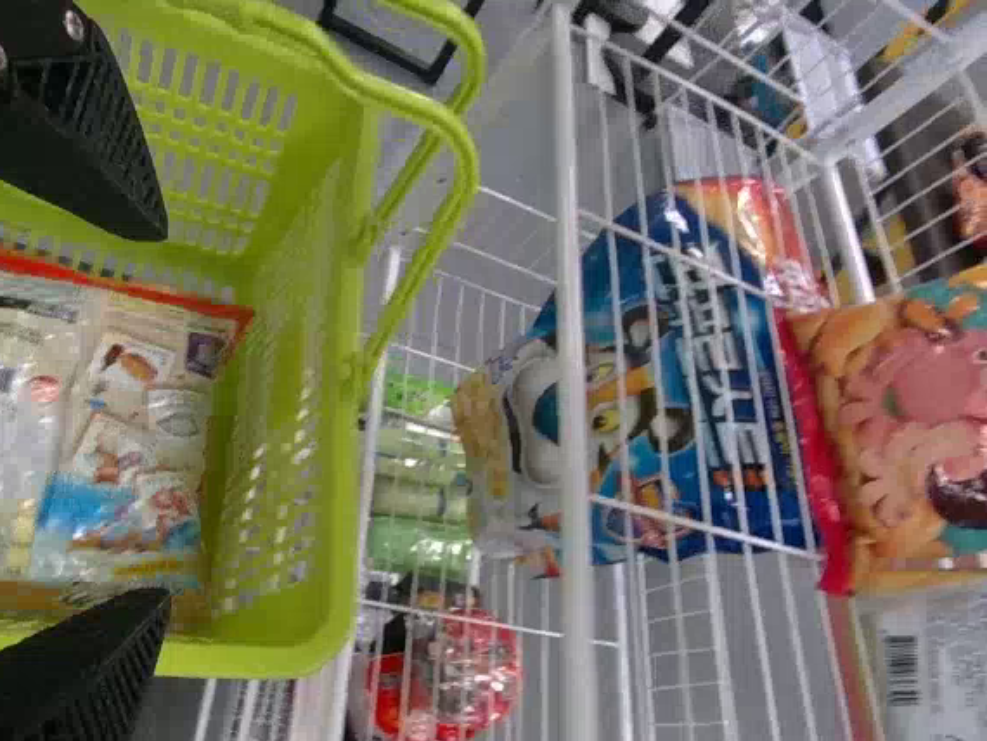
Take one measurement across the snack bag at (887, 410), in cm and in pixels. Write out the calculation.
Physical size ~ 14.7 cm
Opposite edges: (887, 298), (887, 591)
Apparent size = 591 - 298 = 293 px
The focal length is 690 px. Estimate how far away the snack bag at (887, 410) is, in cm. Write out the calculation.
Distance from the camera = focal length * physical size / apparent size = 690 * 14.7 / 293 = 34.6 cm
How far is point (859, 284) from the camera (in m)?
0.468
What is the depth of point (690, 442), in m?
0.433
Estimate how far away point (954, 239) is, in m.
1.072
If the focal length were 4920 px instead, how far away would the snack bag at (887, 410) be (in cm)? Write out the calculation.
Distance from the camera = focal length * physical size / apparent size = 4920 * 14.7 / 293 = 246.8 cm
